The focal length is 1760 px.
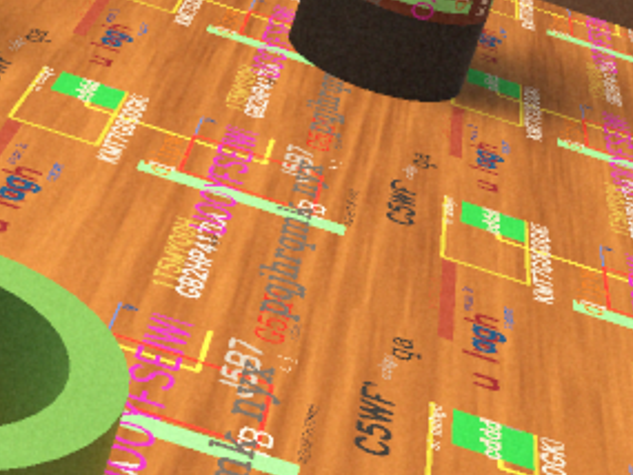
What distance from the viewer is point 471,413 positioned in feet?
1.885

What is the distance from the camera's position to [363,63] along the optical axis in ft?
2.657

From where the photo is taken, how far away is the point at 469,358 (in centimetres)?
60.9

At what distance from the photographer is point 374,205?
27.55 inches

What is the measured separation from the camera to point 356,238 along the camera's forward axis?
26.26 inches

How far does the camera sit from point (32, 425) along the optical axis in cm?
40.7
